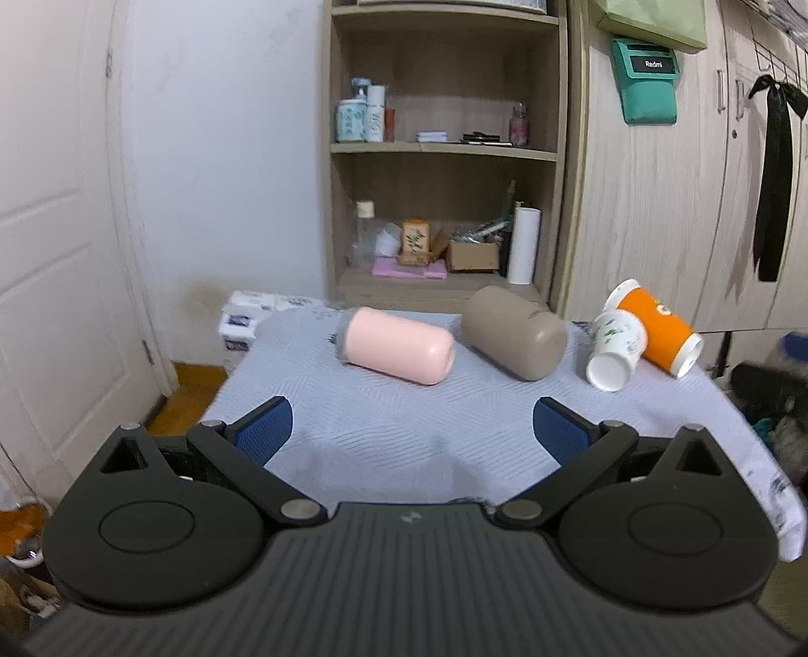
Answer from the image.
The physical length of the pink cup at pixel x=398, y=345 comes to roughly 0.124 m.
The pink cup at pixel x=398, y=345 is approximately 0.062 m in width.
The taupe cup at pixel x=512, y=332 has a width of 0.076 m.
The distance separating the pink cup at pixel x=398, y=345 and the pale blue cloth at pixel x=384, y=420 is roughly 0.076 m.
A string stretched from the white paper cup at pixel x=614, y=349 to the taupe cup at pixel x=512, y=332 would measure 0.114 m.
